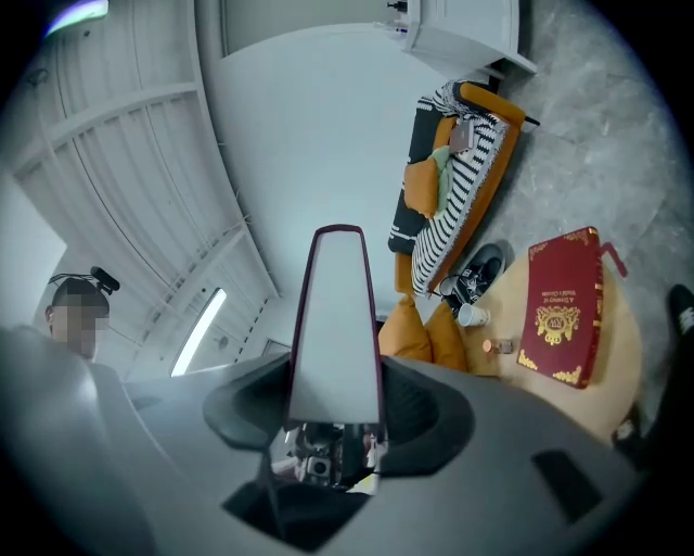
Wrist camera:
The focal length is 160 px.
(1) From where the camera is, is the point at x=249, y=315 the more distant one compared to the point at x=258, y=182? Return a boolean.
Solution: True
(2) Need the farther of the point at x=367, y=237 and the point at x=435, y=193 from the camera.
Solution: The point at x=367, y=237.
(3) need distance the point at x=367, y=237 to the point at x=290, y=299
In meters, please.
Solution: About 2.46 m.
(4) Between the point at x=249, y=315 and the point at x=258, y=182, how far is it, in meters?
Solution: About 2.48 m.
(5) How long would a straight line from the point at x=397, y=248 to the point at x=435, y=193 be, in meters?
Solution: About 1.02 m.
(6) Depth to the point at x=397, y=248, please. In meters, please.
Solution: About 1.91 m.
